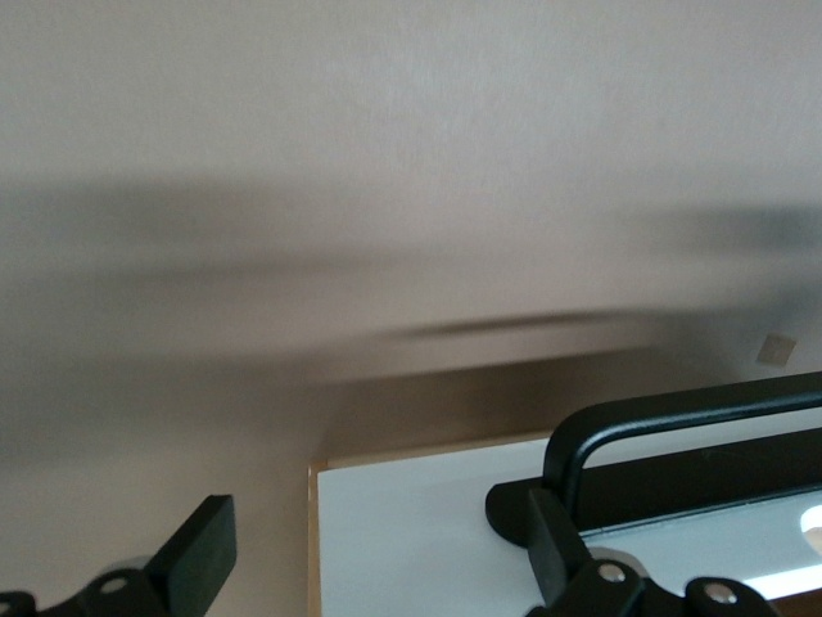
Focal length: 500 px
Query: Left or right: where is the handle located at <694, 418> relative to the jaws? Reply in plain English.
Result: To bring the tool in line with the handle located at <694, 418>, nudge it right.
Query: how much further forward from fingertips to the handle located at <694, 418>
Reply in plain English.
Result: The fingertips would come level with the handle located at <694, 418> after a forward move of 3.2 cm.
